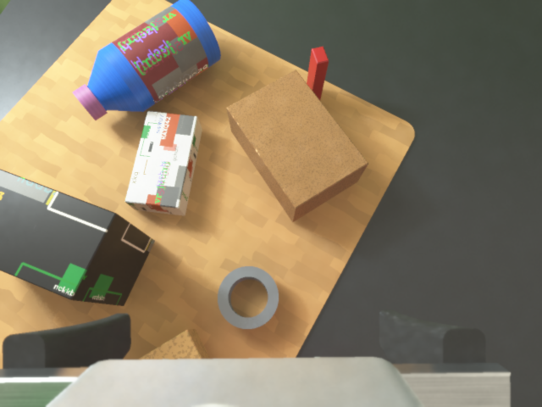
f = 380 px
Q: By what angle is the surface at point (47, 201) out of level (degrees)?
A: 0
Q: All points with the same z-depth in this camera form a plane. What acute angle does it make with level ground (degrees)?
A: 18
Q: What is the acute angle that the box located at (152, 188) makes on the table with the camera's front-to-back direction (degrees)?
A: 7
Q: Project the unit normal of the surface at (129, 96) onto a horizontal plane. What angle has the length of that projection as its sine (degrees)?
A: 70
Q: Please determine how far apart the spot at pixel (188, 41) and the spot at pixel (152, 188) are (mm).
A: 135
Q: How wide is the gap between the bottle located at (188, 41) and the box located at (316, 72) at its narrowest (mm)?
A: 86
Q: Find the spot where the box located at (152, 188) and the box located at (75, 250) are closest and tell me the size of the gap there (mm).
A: 19
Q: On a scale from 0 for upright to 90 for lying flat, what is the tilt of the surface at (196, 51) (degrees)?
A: 28
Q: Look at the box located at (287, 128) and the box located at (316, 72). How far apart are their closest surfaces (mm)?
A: 11
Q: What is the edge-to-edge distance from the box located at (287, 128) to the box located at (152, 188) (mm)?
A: 29
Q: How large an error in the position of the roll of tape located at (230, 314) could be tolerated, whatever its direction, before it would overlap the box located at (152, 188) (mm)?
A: 69
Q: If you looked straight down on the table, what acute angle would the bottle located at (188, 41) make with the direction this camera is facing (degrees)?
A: 50
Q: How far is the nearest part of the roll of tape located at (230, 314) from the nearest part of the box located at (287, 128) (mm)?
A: 52
